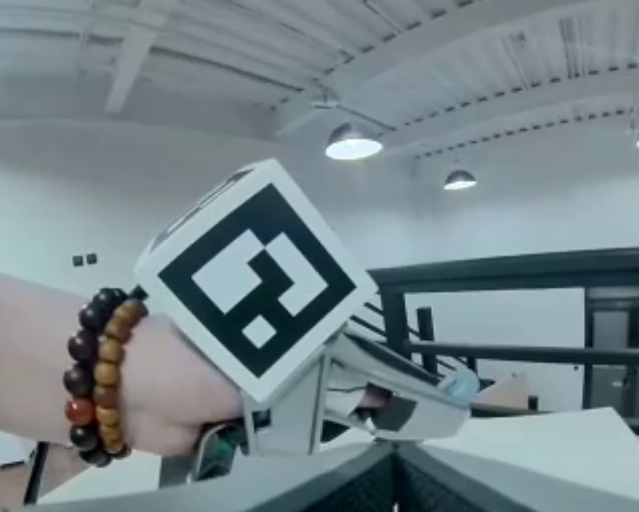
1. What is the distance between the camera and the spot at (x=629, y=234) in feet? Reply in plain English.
Roughly 12.1 feet from the viewpoint.
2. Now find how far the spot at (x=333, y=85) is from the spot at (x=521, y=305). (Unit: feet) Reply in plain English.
Somewhere around 16.9 feet.
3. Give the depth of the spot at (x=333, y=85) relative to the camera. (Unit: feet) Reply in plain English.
10.4 feet.
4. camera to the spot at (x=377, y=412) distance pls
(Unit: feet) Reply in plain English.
0.5 feet from the camera.
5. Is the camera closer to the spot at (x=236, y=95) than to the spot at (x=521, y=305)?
Yes.
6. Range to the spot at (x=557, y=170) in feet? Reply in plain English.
I'd say 14.8 feet.
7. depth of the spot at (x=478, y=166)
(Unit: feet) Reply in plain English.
Depth: 18.1 feet.
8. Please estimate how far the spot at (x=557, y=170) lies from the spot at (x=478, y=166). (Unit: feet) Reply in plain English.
Close to 5.1 feet.
